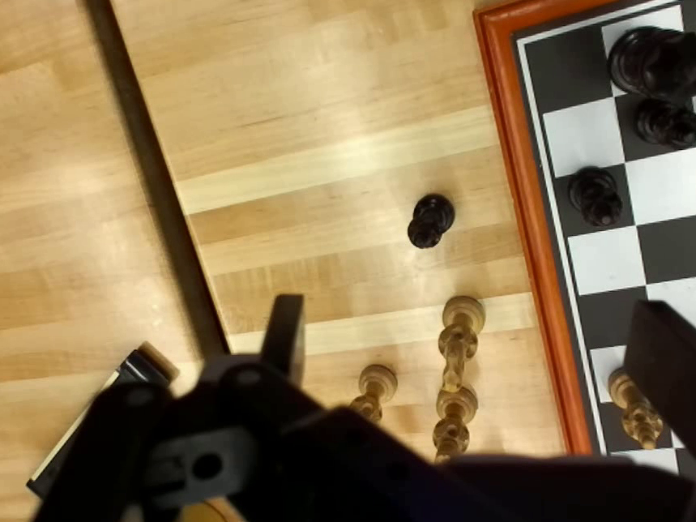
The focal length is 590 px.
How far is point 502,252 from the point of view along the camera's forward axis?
40.7 centimetres

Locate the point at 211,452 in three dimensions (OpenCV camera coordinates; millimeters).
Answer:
(-25, 36, 112)

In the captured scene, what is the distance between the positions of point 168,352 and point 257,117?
227 mm

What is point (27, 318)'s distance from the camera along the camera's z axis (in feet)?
1.81

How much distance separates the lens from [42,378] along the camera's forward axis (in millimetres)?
572

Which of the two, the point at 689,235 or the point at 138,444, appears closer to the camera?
the point at 138,444

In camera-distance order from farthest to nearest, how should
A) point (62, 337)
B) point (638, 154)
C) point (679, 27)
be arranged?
point (62, 337) → point (638, 154) → point (679, 27)

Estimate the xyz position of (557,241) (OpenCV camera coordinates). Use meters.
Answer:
(0.134, -0.013, 0.377)

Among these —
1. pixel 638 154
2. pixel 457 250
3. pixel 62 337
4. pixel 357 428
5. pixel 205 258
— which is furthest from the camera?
pixel 62 337

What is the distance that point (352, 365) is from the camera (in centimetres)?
47.3

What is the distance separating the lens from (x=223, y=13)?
0.41m

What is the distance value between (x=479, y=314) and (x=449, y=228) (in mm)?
65

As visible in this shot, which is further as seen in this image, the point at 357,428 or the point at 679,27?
the point at 679,27

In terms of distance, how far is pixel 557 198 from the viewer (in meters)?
0.37

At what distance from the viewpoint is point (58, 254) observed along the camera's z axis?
0.52 metres

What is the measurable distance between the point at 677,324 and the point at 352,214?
0.999 feet

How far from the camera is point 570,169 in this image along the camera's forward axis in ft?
1.19

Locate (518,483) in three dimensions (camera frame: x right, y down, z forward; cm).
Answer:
(2.6, 3.4, 9.0)

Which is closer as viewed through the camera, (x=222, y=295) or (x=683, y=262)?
(x=683, y=262)

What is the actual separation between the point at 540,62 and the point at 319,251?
0.662ft

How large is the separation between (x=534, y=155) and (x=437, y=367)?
177 millimetres

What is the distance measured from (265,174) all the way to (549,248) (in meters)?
0.21

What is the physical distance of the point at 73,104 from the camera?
466 millimetres
